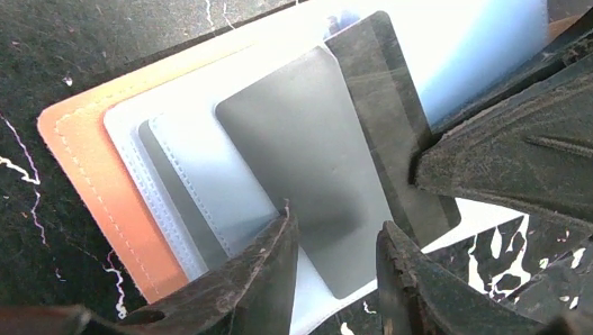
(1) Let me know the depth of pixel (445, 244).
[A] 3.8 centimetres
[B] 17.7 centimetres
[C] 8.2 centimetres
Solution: B
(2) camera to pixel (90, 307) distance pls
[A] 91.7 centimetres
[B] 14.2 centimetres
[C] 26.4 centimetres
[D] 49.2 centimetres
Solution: B
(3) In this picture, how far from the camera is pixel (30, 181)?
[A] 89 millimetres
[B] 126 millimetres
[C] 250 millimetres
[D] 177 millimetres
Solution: B
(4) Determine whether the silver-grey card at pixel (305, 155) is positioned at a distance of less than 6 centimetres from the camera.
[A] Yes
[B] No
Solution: B
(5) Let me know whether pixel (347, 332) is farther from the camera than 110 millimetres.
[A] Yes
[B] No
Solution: A
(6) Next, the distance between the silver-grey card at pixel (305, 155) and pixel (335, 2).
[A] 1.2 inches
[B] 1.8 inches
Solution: B
